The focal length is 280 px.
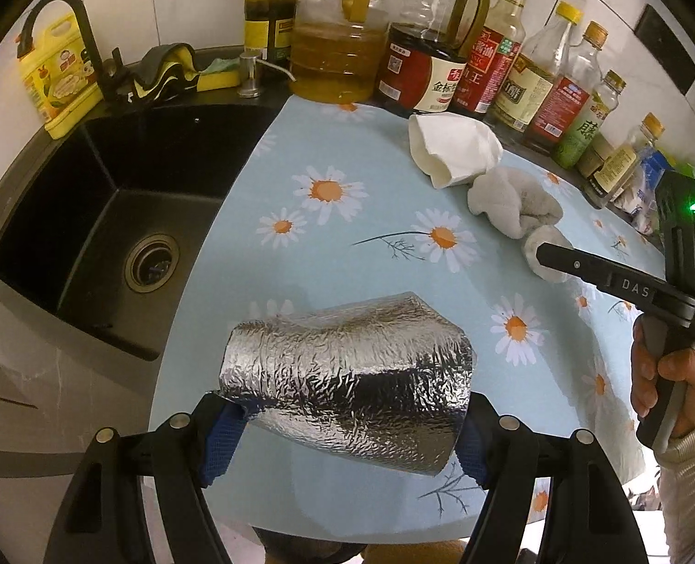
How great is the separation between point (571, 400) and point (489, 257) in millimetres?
155

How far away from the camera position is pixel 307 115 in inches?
11.17

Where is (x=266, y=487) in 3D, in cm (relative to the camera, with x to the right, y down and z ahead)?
(-4.9, 12.3, 13.4)

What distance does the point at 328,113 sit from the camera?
0.956ft

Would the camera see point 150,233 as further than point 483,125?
Yes

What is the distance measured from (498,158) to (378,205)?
144 mm

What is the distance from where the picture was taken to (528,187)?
21.2cm

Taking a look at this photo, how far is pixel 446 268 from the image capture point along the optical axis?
0.712ft

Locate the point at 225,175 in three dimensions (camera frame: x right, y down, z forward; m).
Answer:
(-0.190, -0.168, 0.395)

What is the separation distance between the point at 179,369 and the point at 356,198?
0.190 meters

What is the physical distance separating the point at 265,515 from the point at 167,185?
51.2 cm

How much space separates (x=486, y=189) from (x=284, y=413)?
0.234 meters

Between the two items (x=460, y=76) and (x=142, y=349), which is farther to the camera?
(x=142, y=349)

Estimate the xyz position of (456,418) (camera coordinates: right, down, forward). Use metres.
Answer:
(0.033, 0.041, 0.074)

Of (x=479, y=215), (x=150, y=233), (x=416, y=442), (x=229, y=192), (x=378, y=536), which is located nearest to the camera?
(x=416, y=442)

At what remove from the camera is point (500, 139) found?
0.324 metres

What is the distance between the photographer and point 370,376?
3.18 inches

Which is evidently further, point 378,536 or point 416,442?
point 378,536

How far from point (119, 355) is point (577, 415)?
0.379 metres

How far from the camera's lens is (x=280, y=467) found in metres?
0.141

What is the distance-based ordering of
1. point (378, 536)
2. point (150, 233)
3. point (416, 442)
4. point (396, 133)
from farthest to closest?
1. point (150, 233)
2. point (396, 133)
3. point (378, 536)
4. point (416, 442)

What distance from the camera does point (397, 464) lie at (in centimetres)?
8.1

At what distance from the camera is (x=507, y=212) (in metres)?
0.207
